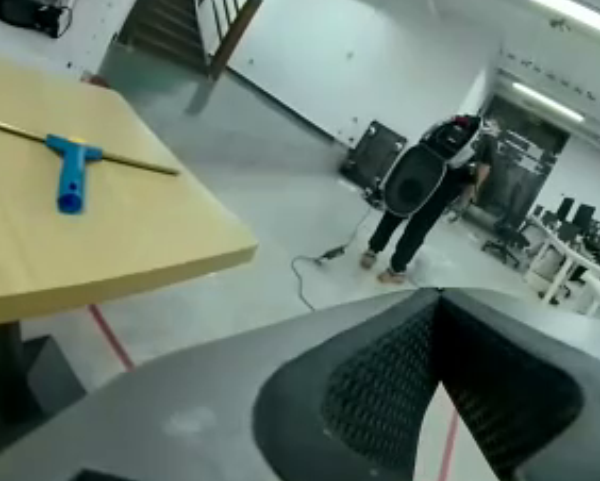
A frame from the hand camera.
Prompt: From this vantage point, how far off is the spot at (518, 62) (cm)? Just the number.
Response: 347.5

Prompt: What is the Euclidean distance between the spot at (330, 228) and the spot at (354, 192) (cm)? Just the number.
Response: 144.2

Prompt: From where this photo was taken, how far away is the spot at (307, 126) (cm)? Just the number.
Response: 479.1

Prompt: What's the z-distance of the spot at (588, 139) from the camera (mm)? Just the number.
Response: 3523

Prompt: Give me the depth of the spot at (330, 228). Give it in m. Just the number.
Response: 2.794

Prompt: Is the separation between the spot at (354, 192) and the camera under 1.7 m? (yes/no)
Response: no

